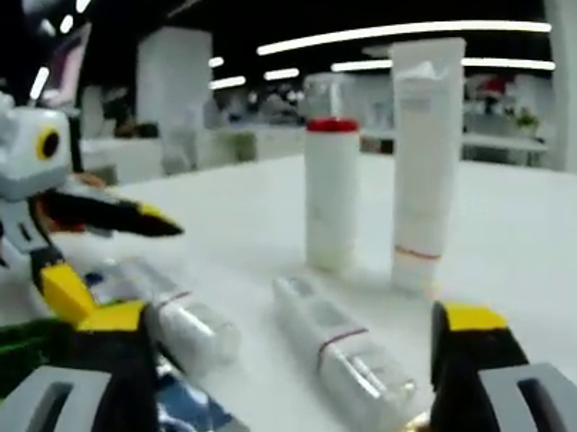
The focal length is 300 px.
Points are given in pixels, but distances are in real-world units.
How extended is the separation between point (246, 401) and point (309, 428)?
0.113ft

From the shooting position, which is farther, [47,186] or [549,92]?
[549,92]

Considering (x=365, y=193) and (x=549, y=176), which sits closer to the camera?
(x=365, y=193)

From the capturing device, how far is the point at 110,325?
0.273 feet

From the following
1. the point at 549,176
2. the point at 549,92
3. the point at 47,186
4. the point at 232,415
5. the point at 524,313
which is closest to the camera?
the point at 232,415

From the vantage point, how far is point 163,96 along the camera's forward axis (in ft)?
13.28

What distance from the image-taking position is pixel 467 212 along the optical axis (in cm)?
39.2

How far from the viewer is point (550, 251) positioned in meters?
0.24

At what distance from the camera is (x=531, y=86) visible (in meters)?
3.35

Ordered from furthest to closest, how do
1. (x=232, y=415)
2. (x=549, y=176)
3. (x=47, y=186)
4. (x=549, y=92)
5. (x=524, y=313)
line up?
(x=549, y=92) → (x=549, y=176) → (x=47, y=186) → (x=524, y=313) → (x=232, y=415)

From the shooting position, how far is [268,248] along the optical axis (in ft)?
1.04

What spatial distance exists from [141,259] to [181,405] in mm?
132

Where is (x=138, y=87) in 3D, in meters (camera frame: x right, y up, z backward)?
(-2.487, 2.012, -4.221)

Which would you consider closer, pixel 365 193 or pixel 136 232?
pixel 136 232

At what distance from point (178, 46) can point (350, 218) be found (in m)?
4.94

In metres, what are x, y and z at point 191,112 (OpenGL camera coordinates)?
(-1.380, 1.425, -3.944)

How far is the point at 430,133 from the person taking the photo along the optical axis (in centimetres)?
18.1

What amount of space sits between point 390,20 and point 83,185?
4817mm

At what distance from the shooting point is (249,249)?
31.2cm

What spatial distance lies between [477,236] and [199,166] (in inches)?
144.83

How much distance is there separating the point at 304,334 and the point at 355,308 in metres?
0.07

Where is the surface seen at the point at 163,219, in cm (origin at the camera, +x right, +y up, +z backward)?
(-11.5, -0.6, -26.6)

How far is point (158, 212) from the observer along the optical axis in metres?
0.27
